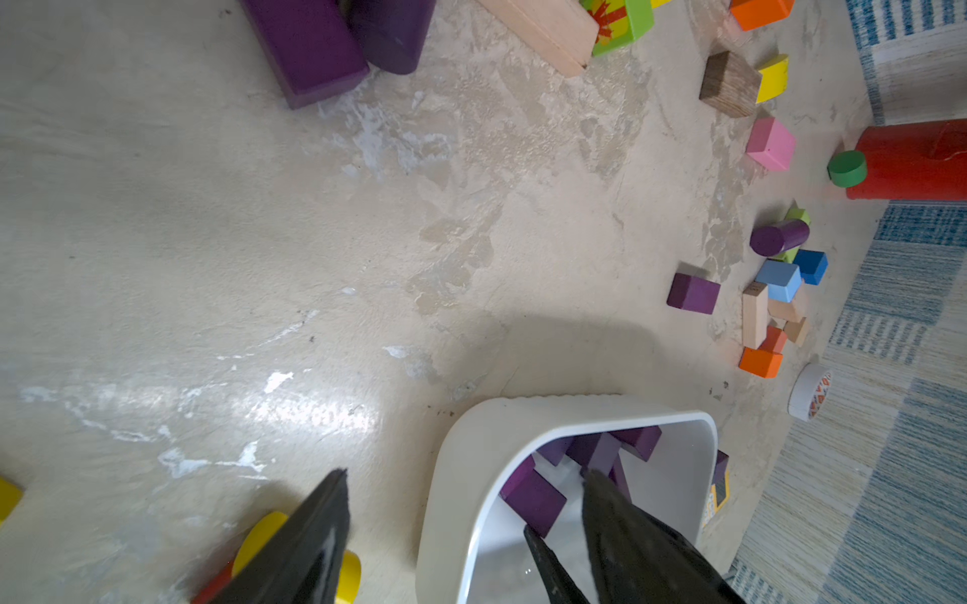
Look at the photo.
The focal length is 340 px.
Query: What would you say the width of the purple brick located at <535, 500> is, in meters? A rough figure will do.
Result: 0.03 meters
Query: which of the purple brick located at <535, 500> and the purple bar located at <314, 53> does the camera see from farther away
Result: the purple brick
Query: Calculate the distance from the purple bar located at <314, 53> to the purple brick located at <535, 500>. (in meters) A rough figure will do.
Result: 0.27 meters
